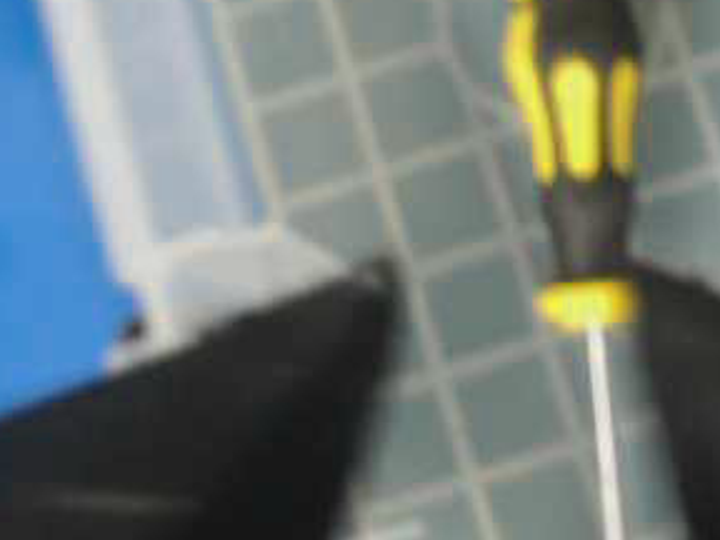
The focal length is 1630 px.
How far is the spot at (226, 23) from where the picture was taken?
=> Around 15.4 in.
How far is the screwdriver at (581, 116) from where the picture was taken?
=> Around 13.2 in.
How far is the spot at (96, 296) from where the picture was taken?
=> Around 15.4 in.
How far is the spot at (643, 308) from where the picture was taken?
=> Around 5.4 in.
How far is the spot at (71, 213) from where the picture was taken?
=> Around 15.6 in.
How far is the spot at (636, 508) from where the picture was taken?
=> Around 14.0 in.
